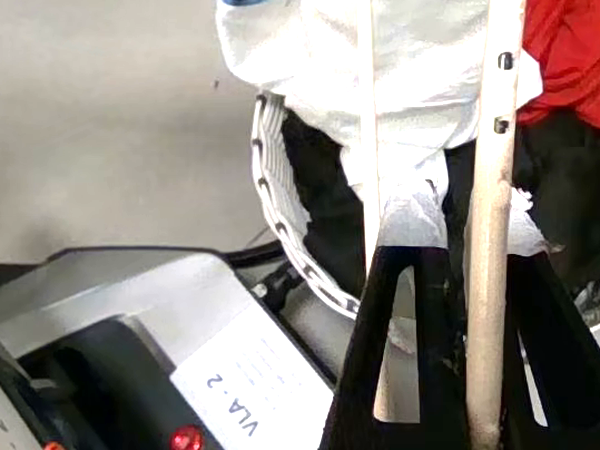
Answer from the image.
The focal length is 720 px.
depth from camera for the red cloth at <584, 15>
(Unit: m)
The red cloth at <584, 15> appears at a camera distance of 0.548m.
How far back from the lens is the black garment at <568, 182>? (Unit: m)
In this image, the depth of the black garment at <568, 182> is roughly 0.551m.
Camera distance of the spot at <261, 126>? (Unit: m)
Seen from the camera, the spot at <261, 126> lies at a depth of 0.621m.
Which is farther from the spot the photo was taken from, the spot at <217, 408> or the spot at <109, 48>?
Out of the spot at <217, 408> and the spot at <109, 48>, the one further from the camera is the spot at <109, 48>.
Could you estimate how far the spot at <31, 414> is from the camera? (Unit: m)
Measured from the camera, the spot at <31, 414> is 0.449m away.
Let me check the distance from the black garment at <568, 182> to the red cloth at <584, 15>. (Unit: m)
The red cloth at <584, 15> lies at a distance from the black garment at <568, 182> of about 0.133m.
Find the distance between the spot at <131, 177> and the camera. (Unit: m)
The depth of the spot at <131, 177> is 0.993m.
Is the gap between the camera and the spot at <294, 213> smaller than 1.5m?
yes
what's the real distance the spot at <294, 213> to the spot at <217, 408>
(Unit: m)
Measured point to point, the spot at <294, 213> and the spot at <217, 408> are 0.178m apart.
